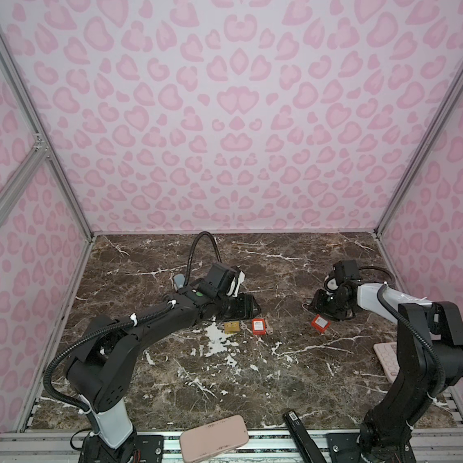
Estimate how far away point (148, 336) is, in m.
0.522
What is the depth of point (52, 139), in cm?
96.0
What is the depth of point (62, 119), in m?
0.916
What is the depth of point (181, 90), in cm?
87.0
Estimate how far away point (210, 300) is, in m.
0.667
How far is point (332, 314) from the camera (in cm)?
88.9
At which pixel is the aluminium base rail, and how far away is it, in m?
(33, 458), 0.752 m
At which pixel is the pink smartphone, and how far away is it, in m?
(206, 441), 0.749 m
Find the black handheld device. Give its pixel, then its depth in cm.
(315, 459), 69.3 cm
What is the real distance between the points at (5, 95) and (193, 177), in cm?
56.6
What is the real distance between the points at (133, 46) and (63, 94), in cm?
24.4
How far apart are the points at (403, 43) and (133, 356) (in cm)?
97.5
